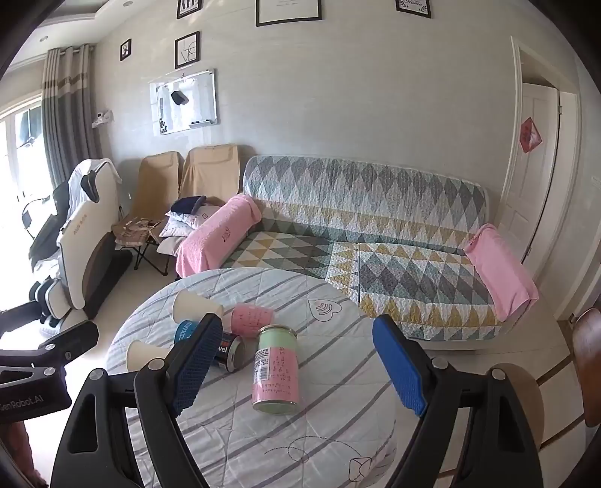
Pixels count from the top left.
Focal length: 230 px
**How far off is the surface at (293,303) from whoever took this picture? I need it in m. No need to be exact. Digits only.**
0.5

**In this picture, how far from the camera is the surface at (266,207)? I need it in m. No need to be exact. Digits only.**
1.4

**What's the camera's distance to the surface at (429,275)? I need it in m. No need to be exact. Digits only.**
1.1

